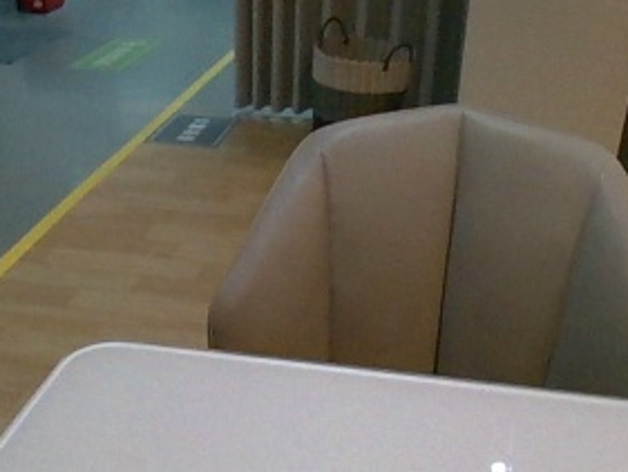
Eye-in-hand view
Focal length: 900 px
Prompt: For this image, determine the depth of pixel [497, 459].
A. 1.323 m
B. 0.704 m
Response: B

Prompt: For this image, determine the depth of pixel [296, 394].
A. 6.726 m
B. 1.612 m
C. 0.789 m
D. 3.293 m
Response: C

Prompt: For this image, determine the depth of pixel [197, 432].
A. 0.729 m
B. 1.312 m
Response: A

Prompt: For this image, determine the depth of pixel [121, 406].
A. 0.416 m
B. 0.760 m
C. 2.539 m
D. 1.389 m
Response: B

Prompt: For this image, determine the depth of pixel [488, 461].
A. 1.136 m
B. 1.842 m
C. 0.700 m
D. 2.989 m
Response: C

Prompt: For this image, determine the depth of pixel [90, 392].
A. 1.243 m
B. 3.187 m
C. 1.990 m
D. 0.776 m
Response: D

